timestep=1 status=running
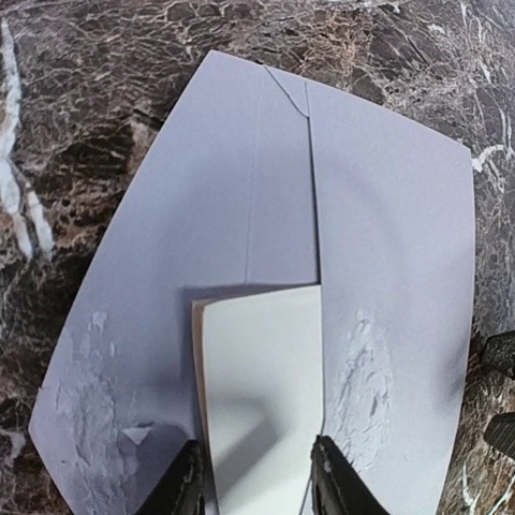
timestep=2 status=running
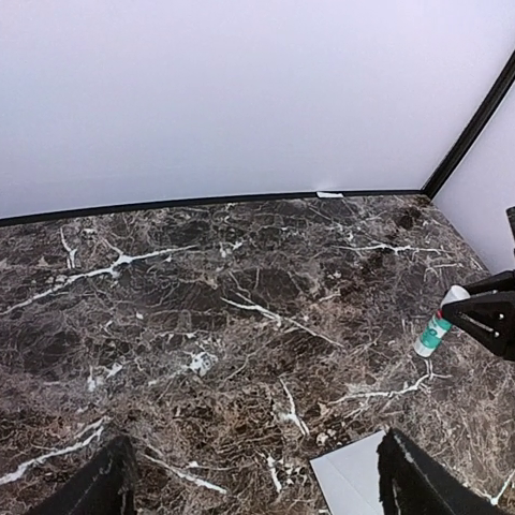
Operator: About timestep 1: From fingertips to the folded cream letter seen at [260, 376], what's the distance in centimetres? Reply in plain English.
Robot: Roughly 2.3 centimetres.
